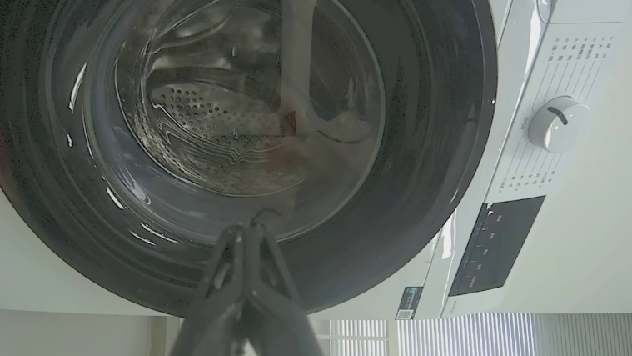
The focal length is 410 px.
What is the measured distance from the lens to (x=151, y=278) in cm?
46.6

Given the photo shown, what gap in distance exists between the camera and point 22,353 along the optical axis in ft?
2.470

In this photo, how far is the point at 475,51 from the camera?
15.24 inches

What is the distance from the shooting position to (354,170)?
1.540ft

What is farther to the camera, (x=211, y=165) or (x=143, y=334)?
(x=143, y=334)

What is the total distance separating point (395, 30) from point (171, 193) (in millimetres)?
315

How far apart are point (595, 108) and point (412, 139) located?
22.3 centimetres

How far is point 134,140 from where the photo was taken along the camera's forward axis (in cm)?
47.5

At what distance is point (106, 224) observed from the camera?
43.2cm

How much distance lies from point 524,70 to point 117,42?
40.3cm

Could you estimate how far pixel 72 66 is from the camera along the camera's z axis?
37.4 cm

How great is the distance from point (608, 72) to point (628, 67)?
32 mm

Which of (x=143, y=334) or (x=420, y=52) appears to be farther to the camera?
(x=143, y=334)

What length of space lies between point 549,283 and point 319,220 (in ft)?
1.323

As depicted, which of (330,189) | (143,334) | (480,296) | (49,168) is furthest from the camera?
(143,334)

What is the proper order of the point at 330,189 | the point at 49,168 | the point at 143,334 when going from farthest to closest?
the point at 143,334
the point at 330,189
the point at 49,168

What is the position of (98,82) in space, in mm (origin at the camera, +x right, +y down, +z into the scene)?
(-228, -101, 408)

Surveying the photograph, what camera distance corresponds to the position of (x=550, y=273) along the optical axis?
64.4 centimetres

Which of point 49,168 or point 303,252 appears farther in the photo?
point 303,252

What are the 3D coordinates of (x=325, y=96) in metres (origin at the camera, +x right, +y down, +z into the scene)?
(0.009, -0.088, 0.461)

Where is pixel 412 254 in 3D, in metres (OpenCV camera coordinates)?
(0.105, 0.086, 0.468)

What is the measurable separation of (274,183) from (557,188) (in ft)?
1.143

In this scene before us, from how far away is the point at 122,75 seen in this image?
426mm
